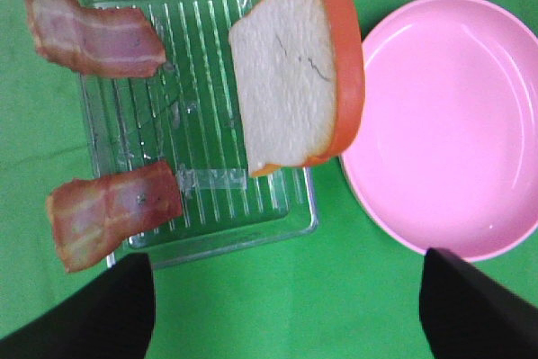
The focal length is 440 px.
[request] Is the gripper lined up with the white bread slice to within 3 cm?
(A) Yes
(B) No
[reply] (B) No
[request] wrist view, how much up or down to line the jaws with the bacon at 111,41?
(A) 4.3 cm down
(B) 4.3 cm up
[reply] (B) 4.3 cm up
